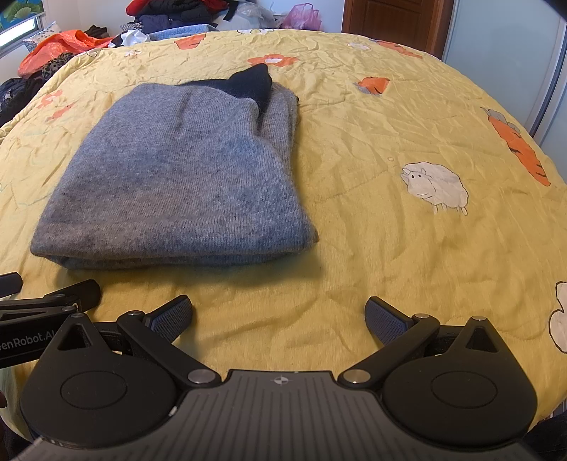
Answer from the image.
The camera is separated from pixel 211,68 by 39 cm.
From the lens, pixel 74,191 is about 15 cm away.
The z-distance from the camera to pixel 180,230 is 14 cm.
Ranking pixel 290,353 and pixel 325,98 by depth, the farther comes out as pixel 325,98.
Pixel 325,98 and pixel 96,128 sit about 27 cm from each other.
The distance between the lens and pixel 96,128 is 18 cm.
